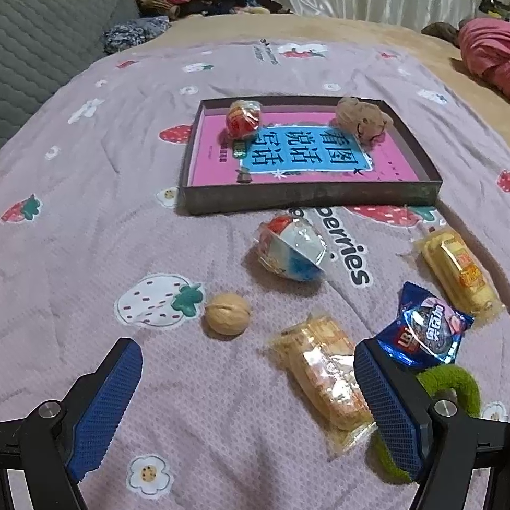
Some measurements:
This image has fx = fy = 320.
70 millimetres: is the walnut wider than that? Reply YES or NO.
NO
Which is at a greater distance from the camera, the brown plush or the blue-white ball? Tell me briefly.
Looks like the brown plush.
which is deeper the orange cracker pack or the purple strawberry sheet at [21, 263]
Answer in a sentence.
That would be the purple strawberry sheet.
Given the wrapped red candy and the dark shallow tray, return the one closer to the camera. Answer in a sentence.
It looks like the dark shallow tray is nearer.
